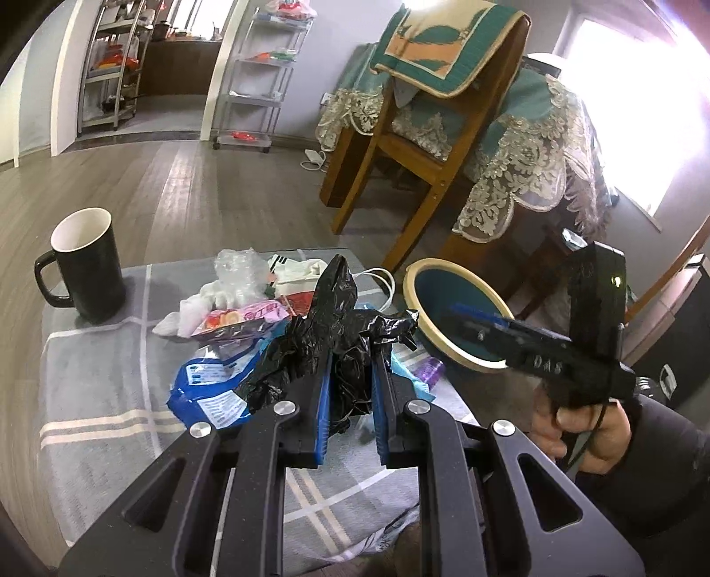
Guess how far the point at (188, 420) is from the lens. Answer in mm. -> That's 190 mm.
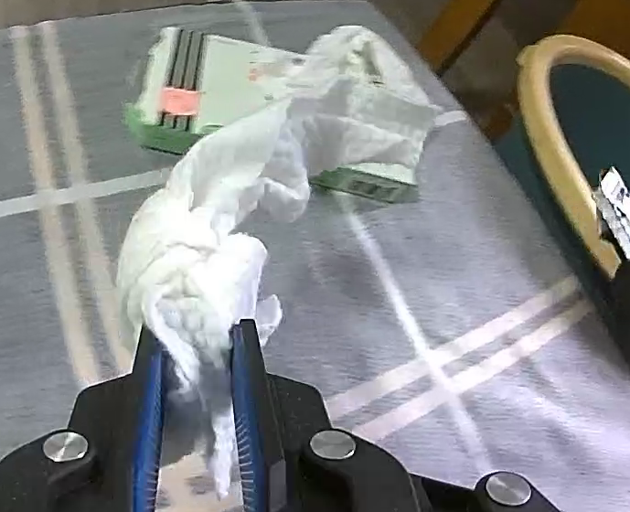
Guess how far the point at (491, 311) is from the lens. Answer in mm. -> That's 259 mm.
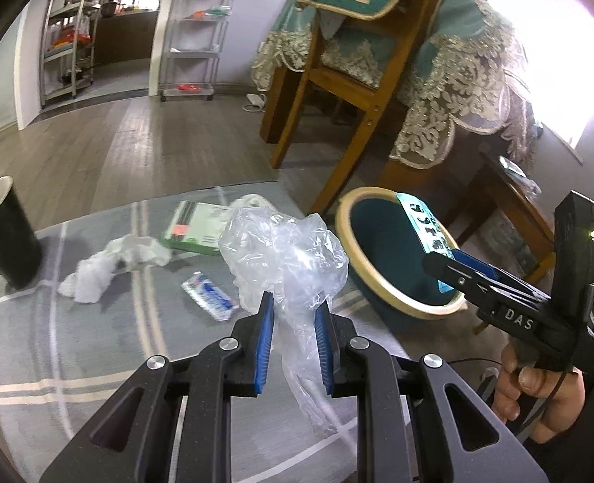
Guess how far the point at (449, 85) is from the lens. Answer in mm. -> That's 298 mm.
